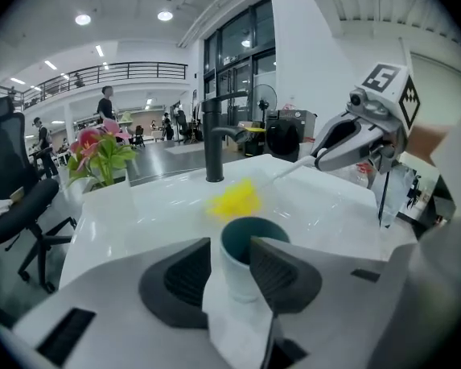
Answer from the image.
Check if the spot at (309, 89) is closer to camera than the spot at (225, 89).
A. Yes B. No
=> A
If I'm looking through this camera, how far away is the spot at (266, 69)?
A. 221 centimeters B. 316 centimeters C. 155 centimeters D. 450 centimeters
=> A
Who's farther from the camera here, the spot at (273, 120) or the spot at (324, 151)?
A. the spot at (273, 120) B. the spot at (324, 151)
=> A
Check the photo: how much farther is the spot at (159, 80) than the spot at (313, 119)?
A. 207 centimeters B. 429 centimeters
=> A
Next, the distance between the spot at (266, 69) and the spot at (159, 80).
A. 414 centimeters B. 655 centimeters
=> A
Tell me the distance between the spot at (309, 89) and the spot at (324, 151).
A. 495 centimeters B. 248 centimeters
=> B
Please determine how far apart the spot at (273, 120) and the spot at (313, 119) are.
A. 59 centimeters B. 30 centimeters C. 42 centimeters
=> A
